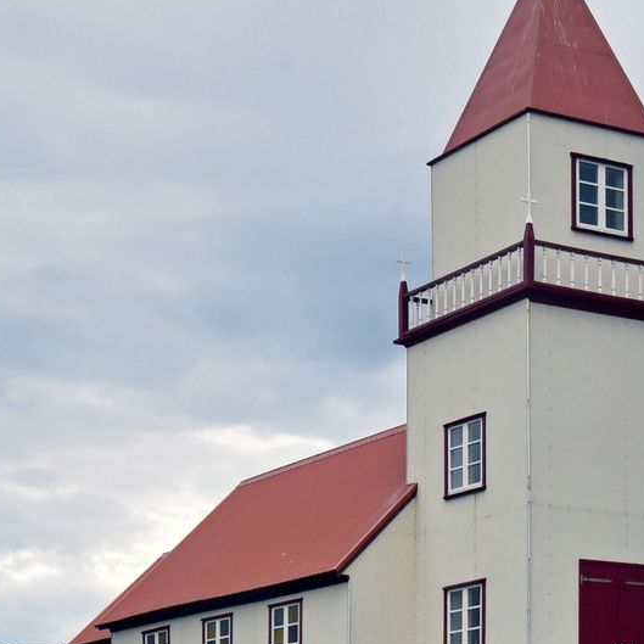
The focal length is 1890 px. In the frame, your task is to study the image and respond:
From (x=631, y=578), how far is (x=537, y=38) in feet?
34.8

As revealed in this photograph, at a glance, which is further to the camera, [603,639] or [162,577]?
[162,577]

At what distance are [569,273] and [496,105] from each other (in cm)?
419

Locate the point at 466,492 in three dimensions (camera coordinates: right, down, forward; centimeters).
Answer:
(266, 313, 3463)

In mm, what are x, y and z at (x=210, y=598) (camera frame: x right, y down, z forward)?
(-2349, 5809, 39957)

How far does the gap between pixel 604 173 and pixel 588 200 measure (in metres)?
0.66

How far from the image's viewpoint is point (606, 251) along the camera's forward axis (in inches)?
1384

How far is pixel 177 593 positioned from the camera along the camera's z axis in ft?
139

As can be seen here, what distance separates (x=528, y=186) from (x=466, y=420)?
4.46m

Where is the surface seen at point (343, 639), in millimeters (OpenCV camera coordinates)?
(410, 5918, 35283)

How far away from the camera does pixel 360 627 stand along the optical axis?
35173mm

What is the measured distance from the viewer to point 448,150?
3742 cm

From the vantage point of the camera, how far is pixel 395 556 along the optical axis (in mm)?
35858

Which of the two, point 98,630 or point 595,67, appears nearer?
point 595,67

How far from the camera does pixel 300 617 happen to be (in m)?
37.0

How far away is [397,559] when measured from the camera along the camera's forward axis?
35856mm

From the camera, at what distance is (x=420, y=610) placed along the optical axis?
3574 centimetres

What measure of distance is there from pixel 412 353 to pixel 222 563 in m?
7.97

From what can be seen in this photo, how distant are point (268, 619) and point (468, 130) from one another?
34.6 ft

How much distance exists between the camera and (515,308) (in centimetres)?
3371

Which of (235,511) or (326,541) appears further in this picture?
(235,511)
